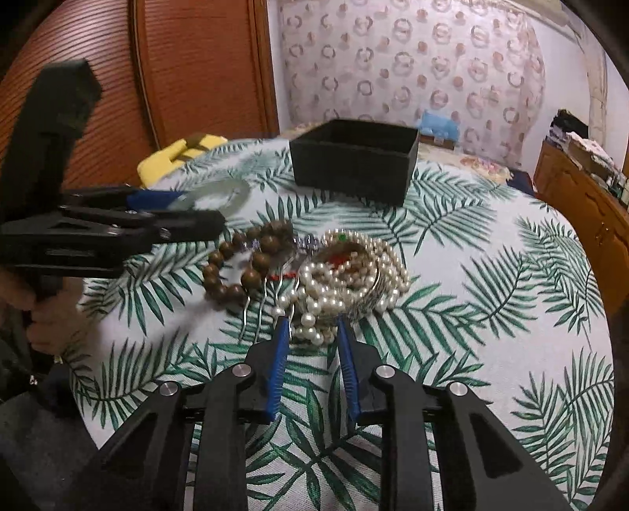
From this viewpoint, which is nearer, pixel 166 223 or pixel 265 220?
pixel 166 223

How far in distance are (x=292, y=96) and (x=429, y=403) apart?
251.9cm

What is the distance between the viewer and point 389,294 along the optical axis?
0.510 feet

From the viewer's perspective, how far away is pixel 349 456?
0.092 m

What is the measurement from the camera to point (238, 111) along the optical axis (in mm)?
1047

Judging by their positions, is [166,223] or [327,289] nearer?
[166,223]

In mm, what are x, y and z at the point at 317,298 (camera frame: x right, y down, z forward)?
(2, 19, 139)

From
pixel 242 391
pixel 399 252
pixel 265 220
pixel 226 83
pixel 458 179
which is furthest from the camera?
pixel 226 83

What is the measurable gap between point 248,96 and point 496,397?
4.797 ft

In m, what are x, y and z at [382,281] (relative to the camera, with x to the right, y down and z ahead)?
(0.042, 0.010, 0.144)

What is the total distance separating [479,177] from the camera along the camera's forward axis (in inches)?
10.70

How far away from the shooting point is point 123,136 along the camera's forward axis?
1.938 feet

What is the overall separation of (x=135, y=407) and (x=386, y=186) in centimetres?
27.9

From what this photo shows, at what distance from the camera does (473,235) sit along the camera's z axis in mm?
196

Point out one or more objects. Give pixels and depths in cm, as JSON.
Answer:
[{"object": "wooden sliding door", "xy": [177, 79], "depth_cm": 64.8}]

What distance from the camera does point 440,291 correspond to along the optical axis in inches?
6.20

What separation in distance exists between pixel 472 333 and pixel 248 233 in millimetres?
188

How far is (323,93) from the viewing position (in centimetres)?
180.5
